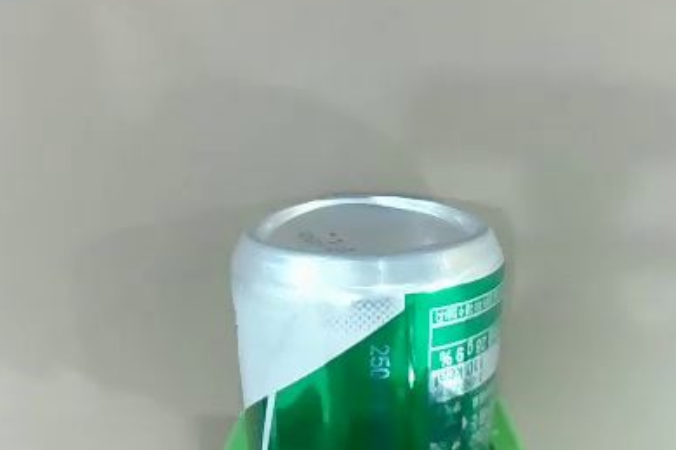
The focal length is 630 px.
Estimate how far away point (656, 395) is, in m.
0.144
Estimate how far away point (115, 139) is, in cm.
13.8
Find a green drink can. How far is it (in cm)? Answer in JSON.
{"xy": [367, 296], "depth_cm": 9.3}
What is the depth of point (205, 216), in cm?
14.1
